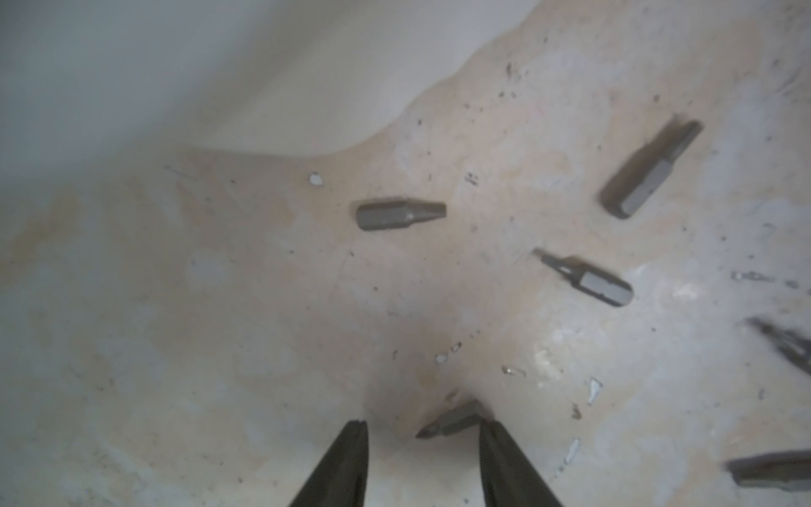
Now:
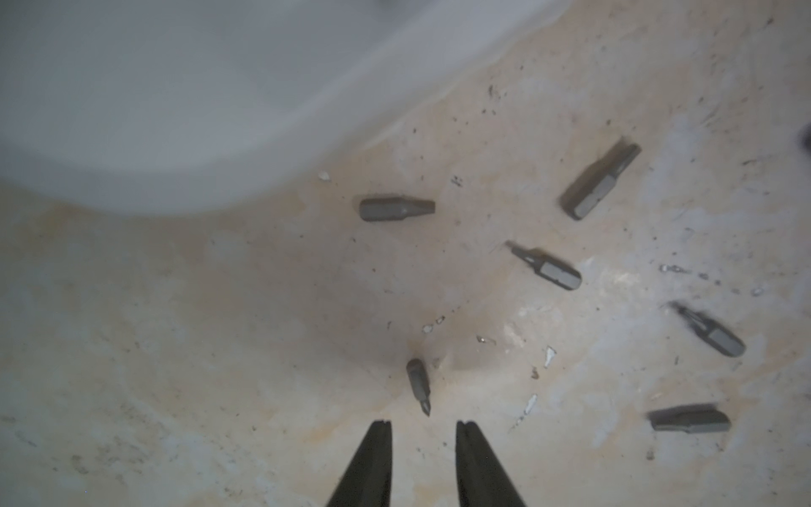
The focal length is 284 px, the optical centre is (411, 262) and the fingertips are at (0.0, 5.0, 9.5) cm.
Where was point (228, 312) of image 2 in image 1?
[210, 342]
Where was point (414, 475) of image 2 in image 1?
out of view
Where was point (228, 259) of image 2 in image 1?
[210, 281]
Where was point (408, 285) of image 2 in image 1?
[416, 306]
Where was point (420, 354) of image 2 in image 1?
[433, 389]
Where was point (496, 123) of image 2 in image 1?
[517, 107]
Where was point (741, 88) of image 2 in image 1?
out of view
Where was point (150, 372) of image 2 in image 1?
[125, 414]
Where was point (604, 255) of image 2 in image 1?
[658, 262]
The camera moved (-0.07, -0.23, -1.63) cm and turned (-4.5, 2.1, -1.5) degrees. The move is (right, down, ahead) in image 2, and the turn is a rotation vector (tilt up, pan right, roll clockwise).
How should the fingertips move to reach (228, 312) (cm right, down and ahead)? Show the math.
Match in image 1: (210, 342)
Lens distortion: small
Corrected for the turn = (210, 342) rotated by (4.5, -2.1, 1.5) degrees = (196, 315)
Parallax in x = 196 - 228 = -32 px
Pixels from centre = 196 - 411 = -215 px
Depth = (focal length * move right - pixels from centre * move ahead) / parallax = (284 * (-0.07) - (-215) * (-1.63)) / (-32) = (-19.88 - 350.45) / (-32) = -370.33 / (-32) = 11.6 cm
Right of the camera = (x - centre x) * depth / focal length = (228 - 411) * 11.6 / 284 = -7.5 cm
Down from the camera = (y - centre y) * depth / focal length = (312 - 262) * 11.6 / 284 = 2.0 cm
From the fingertips = (right, down, depth) - fingertips = (-7.5, 2.0, 11.6) - (0.0, 5.0, 9.5) = (-7.5, -3.0, 2.1) cm
Would the fingertips close on that exact spot? no
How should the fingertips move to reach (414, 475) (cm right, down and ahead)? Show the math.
Match in image 1: out of view, so can't triangulate
Depth: about 12.9 cm
Right of the camera: about 0.1 cm
Down from the camera: about 9.1 cm
From the fingertips = (right, down, depth) - fingertips = (0.1, 9.1, 12.9) - (0.0, 5.0, 9.5) = (0.1, 4.1, 3.4) cm
Would the fingertips close on that exact spot? no
